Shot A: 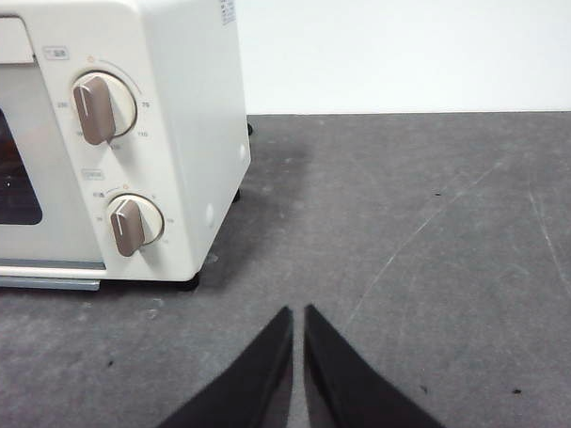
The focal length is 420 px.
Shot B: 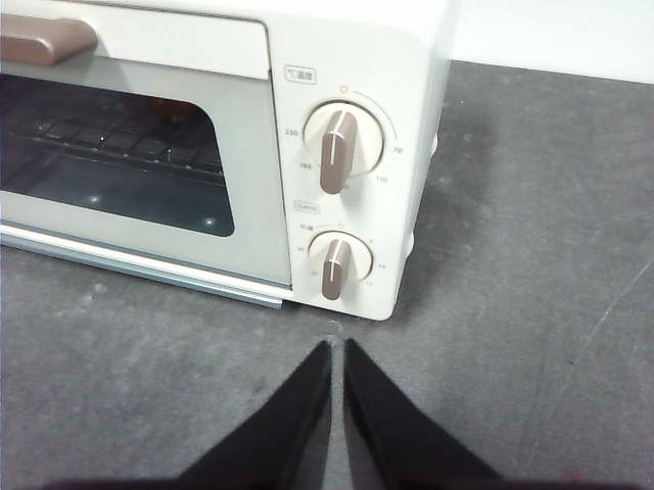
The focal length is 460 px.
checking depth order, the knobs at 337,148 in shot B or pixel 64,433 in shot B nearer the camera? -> the knobs at 337,148 in shot B
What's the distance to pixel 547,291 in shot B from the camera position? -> 13.4 inches
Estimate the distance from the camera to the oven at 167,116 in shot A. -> 9.6 inches
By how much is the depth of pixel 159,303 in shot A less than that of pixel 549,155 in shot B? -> 5.7 inches
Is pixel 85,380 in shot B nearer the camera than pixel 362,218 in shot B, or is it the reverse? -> pixel 362,218 in shot B
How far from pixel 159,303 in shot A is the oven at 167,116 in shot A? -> 5.8 inches
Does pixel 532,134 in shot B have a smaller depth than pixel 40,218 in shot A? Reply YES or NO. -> NO
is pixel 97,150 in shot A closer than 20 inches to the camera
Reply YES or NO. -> YES
